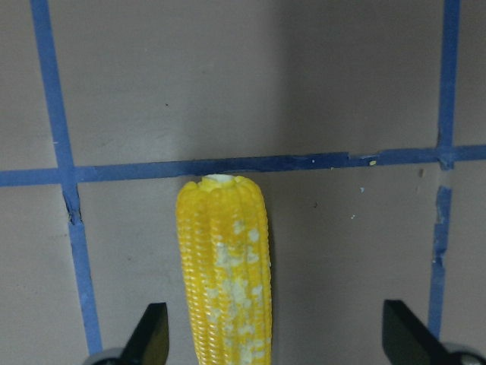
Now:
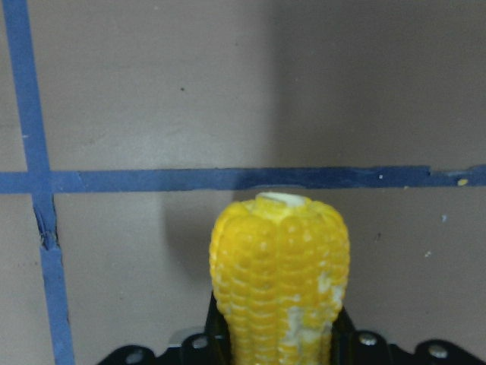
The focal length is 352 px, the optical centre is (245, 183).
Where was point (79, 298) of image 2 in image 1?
[98, 260]
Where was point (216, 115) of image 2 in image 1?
[192, 122]
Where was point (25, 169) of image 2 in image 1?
[56, 166]
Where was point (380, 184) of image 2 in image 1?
[313, 166]
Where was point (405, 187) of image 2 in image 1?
[332, 168]
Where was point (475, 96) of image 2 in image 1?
[377, 101]
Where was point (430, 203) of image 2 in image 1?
[351, 179]
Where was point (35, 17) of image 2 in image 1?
[60, 58]
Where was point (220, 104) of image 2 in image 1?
[194, 114]
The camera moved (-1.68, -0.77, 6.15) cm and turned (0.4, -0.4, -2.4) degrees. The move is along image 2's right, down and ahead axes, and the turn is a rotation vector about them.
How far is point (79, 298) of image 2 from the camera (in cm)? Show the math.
In image 1: (98, 260)
Lens distortion: small
Without the rotation = (98, 260) rotated by (-0.4, 0.4, 2.4) degrees = (98, 256)
Shift in y = 256 - 298 = -42 px
Pixels from centre = 256 - 183 = 73 px
Depth = (focal length × move down - pixels from centre × move ahead) / shift = (352 × (-0.77) - 73 × 6.15) / (-42) = (-271.04 - 448.95) / (-42) = -719.99 / (-42) = 17.1 cm
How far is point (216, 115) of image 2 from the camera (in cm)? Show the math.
In image 1: (192, 122)
Lens distortion: small
Without the rotation = (192, 122) rotated by (-0.4, 0.4, 2.4) degrees = (197, 122)
Shift in x = 197 - 216 = -19 px
Pixels from centre = 197 - 245 = -48 px
Depth = (focal length × move right - pixels from centre × move ahead) / shift = (352 × (-1.68) - (-48) × 6.15) / (-19) = (-591.36 - (-295.2)) / (-19) = -296.16 / (-19) = 15.6 cm
